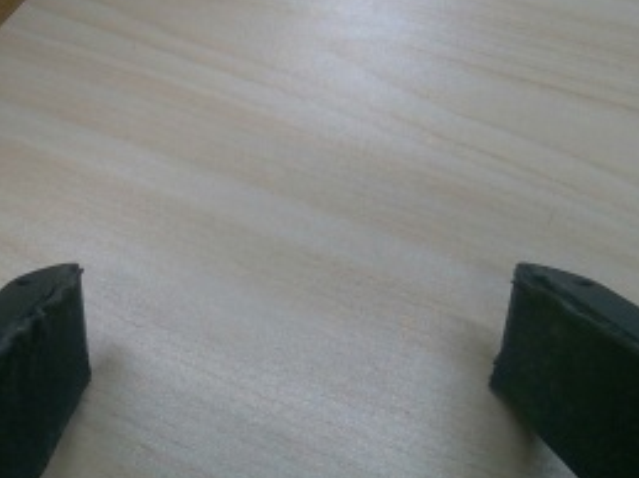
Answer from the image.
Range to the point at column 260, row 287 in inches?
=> approximately 4.4 inches
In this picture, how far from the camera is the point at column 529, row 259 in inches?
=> approximately 4.9 inches
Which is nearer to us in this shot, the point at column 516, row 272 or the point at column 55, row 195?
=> the point at column 516, row 272
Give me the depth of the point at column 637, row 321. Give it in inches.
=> approximately 2.9 inches
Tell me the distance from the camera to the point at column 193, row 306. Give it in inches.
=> approximately 4.3 inches
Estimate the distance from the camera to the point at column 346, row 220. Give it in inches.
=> approximately 4.8 inches
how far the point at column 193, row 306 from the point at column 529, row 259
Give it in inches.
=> approximately 2.9 inches
